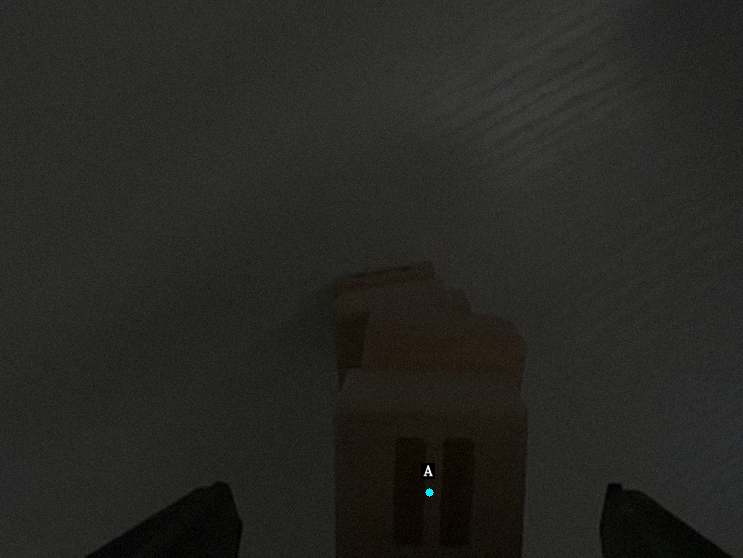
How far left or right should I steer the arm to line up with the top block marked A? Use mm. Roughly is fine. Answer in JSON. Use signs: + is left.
{"left_mm": -3}
